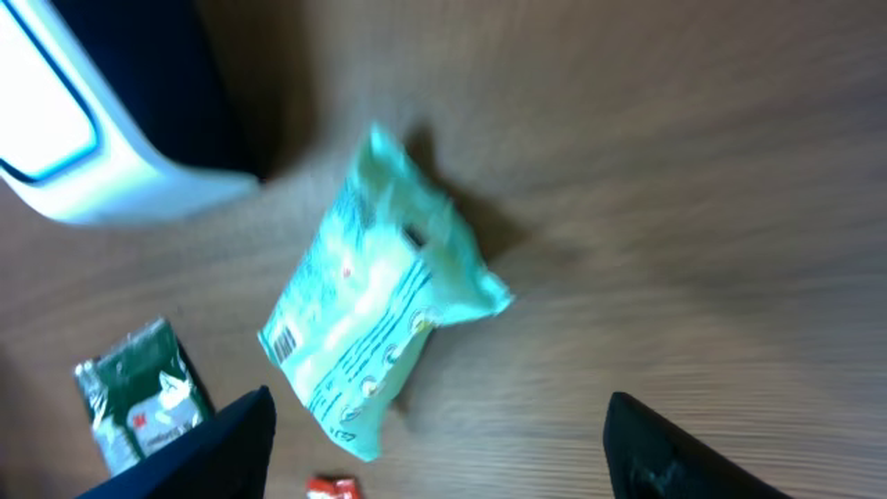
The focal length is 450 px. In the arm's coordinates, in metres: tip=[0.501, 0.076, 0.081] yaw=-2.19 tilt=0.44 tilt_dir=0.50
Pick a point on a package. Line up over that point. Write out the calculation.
Package: pixel (392, 279)
Going straight down, the gripper lands at: (529, 287)
Offset right in the picture ≈ -0.041 m
Offset up in the picture ≈ 0.008 m
Picture right, in the arm's axes = (cos(yaw), sin(yaw)) = (cos(-2.19), sin(-2.19)) = (-0.580, -0.814)
Picture up, in the arm's axes = (-sin(yaw), cos(yaw)) = (0.814, -0.580)
Move = offset right * picture right + offset up * picture up = -0.041 * (-0.580, -0.814) + 0.008 * (0.814, -0.580) = (0.030, 0.029) m
New position = tip + move = (0.501, 0.076) + (0.030, 0.029) = (0.531, 0.105) m
Length of the move = sqrt(0.030^2 + 0.029^2) = 0.042 m
Lined up before the move (within 0.02 m)? 0.042 >= 0.02, so no
